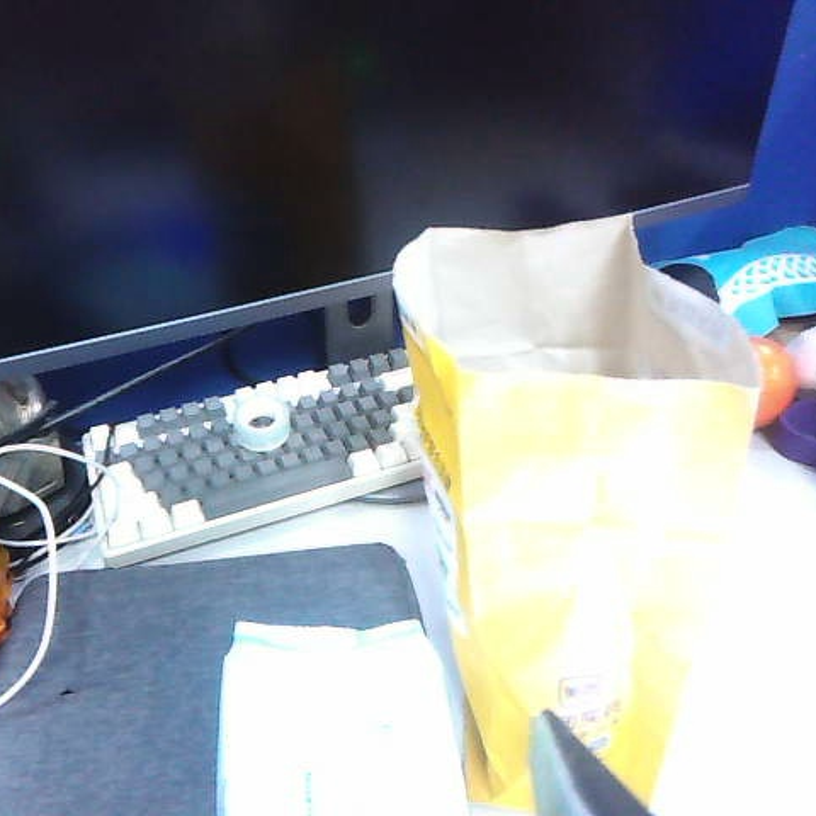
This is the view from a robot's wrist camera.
Q1. In photo terms, if a rope tied to the bag seen at (589, 386) is pulled leftwards, does the bag seen at (589, 386) move toward the centre or away from the centre?
A: toward the centre B: away from the centre
A1. A

Q2. Should the camera swing right or left to bring the bag seen at (589, 386) toward the centre of the view?
A: left B: right
A2. B

